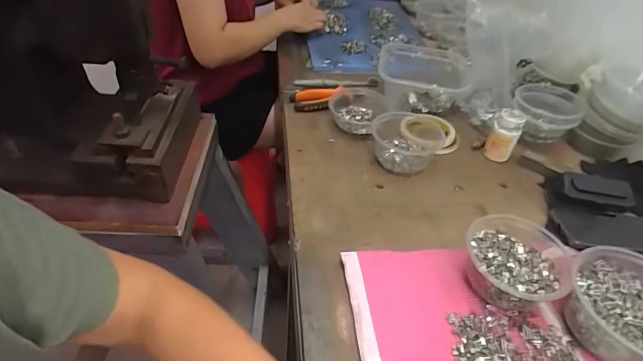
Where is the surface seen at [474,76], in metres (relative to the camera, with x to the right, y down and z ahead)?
(0.321, -0.219, 0.822)

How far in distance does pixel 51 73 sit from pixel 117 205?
0.200m

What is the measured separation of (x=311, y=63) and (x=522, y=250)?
1.922 feet

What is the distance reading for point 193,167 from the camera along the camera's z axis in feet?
2.096

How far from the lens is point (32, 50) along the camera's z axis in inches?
20.38

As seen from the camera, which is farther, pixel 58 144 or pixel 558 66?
pixel 558 66

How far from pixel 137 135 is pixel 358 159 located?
13.19 inches

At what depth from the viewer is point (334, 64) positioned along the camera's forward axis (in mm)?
860

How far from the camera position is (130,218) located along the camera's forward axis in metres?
0.567

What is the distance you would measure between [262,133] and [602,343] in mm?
821

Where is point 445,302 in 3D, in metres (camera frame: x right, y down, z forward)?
(0.142, 0.141, 0.451)

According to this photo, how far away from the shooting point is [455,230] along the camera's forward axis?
579mm

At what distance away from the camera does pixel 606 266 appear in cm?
44.6

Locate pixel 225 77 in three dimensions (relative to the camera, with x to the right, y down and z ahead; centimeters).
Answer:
(-27.2, -29.2, 111.0)

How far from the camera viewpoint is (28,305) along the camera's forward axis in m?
0.253

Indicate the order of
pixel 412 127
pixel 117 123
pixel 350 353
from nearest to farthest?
pixel 350 353, pixel 117 123, pixel 412 127

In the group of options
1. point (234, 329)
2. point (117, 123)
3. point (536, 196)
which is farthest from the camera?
point (536, 196)

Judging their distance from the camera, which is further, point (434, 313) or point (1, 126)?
point (1, 126)

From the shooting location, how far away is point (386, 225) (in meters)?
0.558

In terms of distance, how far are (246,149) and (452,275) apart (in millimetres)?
738

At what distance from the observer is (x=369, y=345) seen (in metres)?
0.416

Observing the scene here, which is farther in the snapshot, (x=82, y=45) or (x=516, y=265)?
(x=82, y=45)

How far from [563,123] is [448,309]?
42.2 centimetres
